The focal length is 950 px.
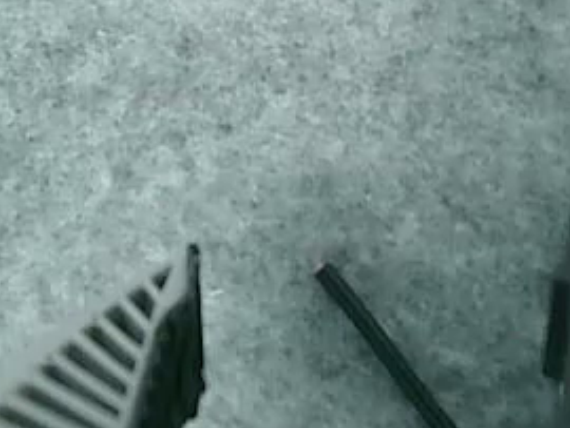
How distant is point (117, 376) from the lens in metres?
0.101

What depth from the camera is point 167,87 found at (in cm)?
18.1

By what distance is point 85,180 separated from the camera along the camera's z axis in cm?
17.7

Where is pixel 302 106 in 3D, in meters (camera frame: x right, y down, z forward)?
(0.003, -0.021, 0.181)

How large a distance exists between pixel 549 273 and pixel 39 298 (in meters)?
0.093

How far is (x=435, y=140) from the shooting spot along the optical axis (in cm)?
18.1

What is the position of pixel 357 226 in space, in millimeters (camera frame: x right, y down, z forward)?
(13, 2, 177)

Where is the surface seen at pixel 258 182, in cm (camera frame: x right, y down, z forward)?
(-0.5, -0.6, 17.8)

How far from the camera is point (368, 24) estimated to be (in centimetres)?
18.5

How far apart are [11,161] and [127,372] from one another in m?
0.087

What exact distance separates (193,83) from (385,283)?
0.052 meters

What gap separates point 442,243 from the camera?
0.177 meters

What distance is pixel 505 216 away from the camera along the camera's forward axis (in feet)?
0.585

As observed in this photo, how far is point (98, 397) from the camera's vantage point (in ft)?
0.324

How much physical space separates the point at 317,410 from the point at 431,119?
0.058 metres

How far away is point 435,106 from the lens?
0.182m

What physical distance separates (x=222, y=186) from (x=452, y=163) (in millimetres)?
44
